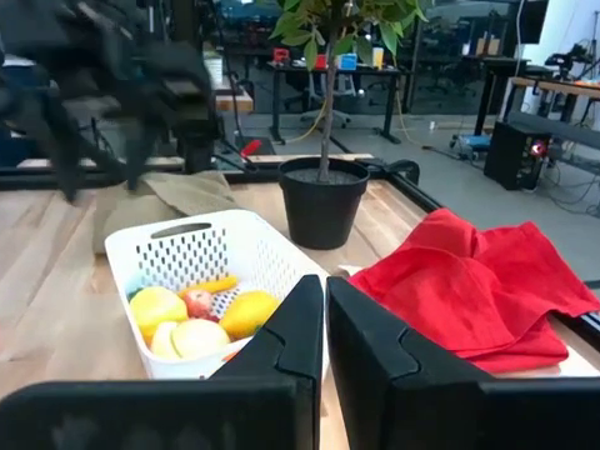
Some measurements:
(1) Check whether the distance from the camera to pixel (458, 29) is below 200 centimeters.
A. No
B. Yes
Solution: A. No
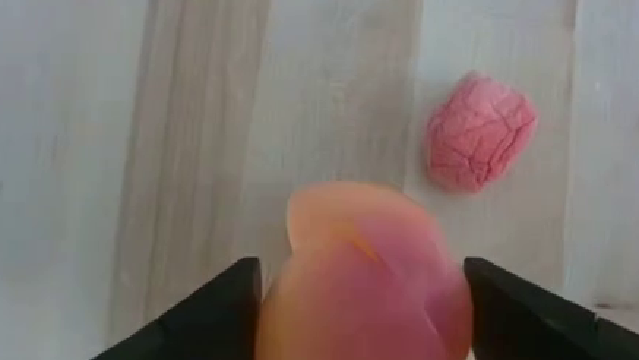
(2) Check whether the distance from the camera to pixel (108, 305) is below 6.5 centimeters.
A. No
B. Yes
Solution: A. No
